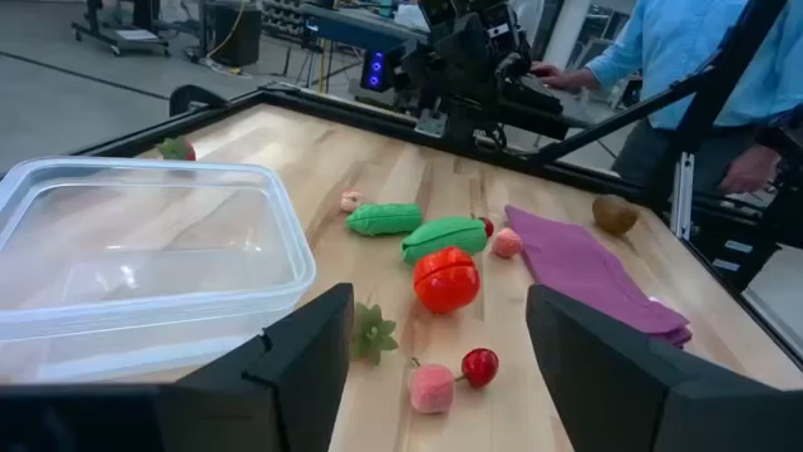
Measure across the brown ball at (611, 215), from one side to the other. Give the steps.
Physical size ≈ 4.5 cm
Edges: (605, 229), (621, 198)
Size in pixels = √((621 − 605)² + (229 − 198)²) = 35 px
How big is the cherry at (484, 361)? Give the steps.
Physical size ≈ 2.4 cm
Edges: (467, 379), (494, 352)
Size in pixels = √((494 − 467)² + (379 − 352)²) = 38 px
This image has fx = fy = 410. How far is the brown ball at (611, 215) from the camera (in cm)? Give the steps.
Distance from the camera = focal length × physical size / size in pixels = 410 × 4.5 / 35 = 52.7 cm
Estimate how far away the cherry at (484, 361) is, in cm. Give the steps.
Distance from the camera = focal length × physical size / size in pixels = 410 × 2.4 / 38 = 25.9 cm
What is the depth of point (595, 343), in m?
0.07
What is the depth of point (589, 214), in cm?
54.7
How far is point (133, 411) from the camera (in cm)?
3.5
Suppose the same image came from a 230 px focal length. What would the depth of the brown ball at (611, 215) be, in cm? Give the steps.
Distance from the camera = focal length × physical size / size in pixels = 230 × 4.5 / 35 = 29.6 cm
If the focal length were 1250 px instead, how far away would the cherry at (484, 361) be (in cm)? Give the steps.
Distance from the camera = focal length × physical size / size in pixels = 1250 × 2.4 / 38 = 78.9 cm
